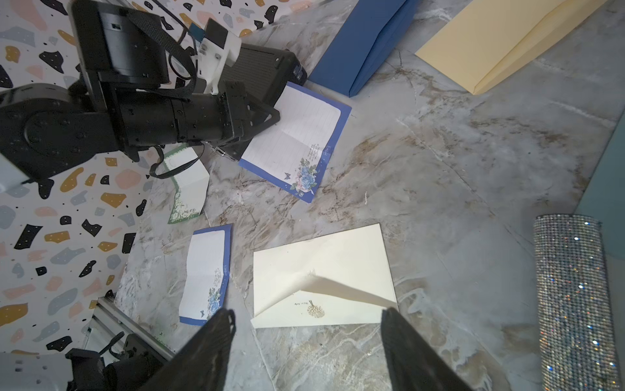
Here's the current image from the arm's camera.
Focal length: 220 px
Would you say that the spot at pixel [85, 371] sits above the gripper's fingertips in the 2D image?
no
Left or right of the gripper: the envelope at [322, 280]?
right
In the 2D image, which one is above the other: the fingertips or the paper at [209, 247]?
the paper at [209, 247]
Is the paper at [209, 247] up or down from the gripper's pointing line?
down
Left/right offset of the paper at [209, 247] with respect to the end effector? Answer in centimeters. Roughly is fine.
left 20
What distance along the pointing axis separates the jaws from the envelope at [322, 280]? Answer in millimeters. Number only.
164
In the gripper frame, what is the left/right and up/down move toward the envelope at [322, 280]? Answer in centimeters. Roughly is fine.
right 2, down 15
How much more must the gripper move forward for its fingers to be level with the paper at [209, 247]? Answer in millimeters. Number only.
280
